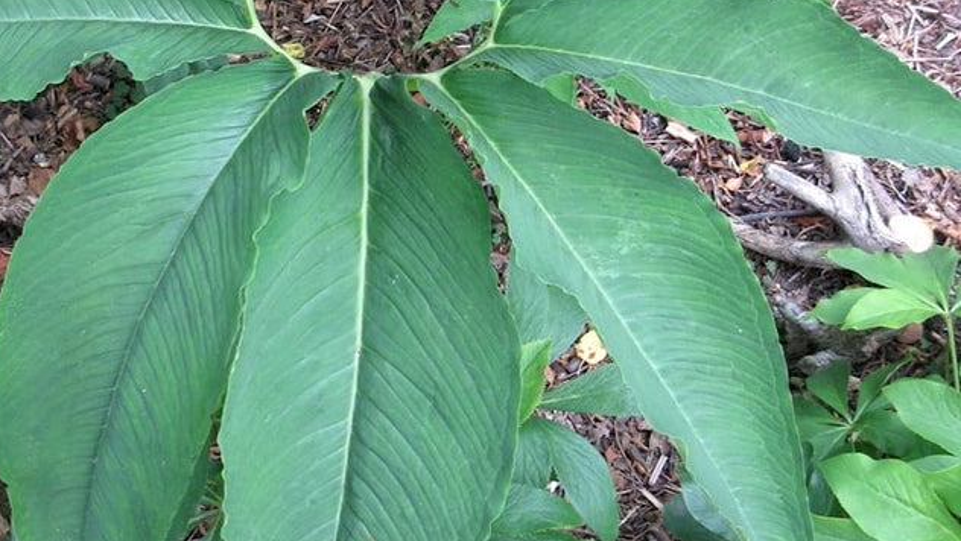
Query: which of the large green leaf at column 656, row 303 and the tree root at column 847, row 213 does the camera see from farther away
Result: the tree root
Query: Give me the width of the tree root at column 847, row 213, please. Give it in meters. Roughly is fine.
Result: 0.08 m
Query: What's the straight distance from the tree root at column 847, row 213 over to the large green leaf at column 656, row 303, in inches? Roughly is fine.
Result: 20 in
